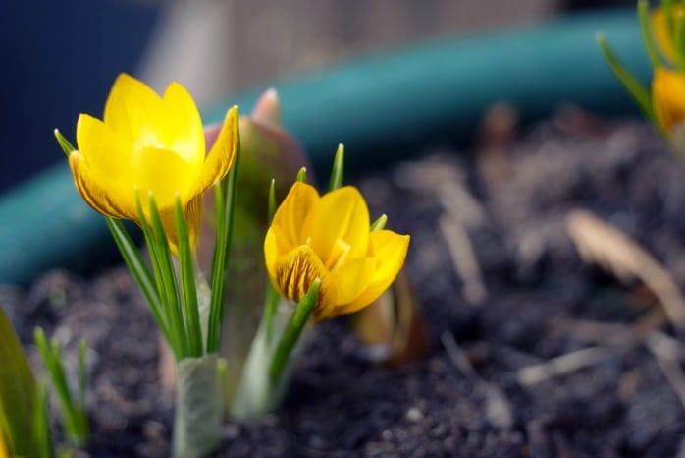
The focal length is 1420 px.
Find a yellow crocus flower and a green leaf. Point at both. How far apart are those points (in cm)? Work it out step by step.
Yellow crocus flower: pixel (149, 154), depth: about 30.7 cm
Green leaf: pixel (222, 250), depth: about 32.6 cm
Gap in the image plane: about 2.5 cm
Depth gap = 32.6 - 30.7 = 1.9 cm
Straight-line distance = sqrt(gap in the image plane^2 + depth gap^2) = sqrt(2.5^2 + 1.9^2) = 3.1 cm
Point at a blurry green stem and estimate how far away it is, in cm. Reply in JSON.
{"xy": [63, 390], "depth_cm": 37.3}
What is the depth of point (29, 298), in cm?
46.6
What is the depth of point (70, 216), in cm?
48.2
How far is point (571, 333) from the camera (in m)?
0.48
